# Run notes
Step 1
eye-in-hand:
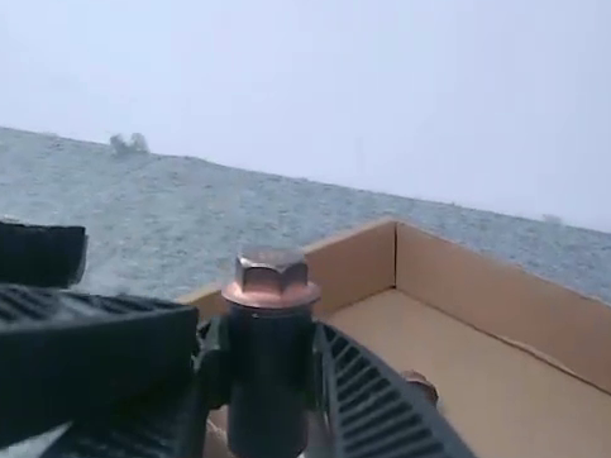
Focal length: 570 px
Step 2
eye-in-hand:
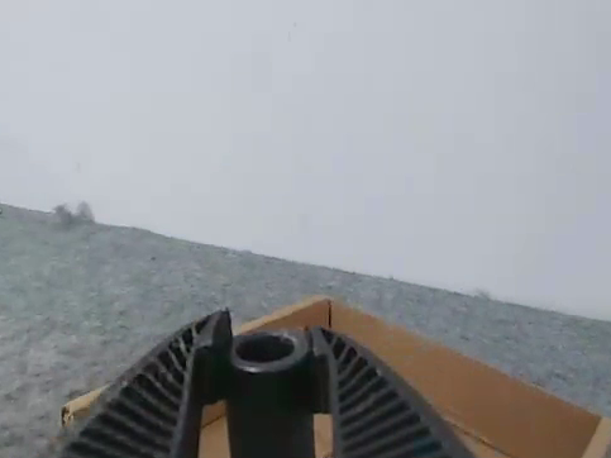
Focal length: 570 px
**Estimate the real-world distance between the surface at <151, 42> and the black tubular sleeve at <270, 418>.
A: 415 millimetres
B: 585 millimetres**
A

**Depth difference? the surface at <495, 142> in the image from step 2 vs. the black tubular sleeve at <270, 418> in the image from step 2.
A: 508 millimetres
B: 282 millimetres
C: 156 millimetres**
B

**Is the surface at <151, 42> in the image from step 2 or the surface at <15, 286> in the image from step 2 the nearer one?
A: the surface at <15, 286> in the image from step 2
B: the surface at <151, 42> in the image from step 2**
A

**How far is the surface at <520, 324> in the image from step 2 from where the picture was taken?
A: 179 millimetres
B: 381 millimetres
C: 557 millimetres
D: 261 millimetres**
B

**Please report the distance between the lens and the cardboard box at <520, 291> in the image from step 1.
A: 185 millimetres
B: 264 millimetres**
B

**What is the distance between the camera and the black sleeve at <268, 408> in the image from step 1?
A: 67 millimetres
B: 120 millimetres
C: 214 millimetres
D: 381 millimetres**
B

